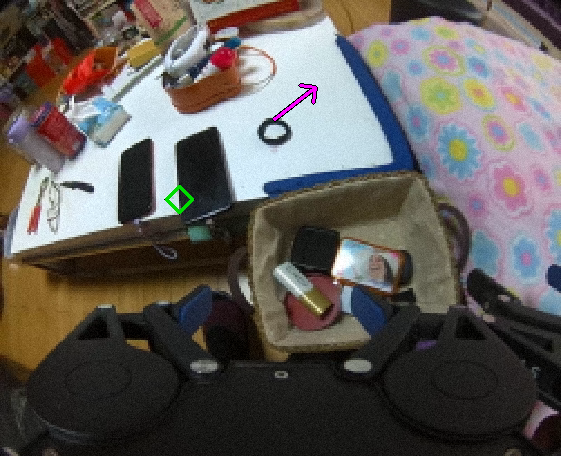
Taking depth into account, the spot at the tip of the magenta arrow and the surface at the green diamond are two hundred ninety-eight millimetres apart.
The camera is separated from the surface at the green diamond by three hundred fifty-two millimetres.
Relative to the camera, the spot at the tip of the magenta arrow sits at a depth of four hundred thirteen millimetres.
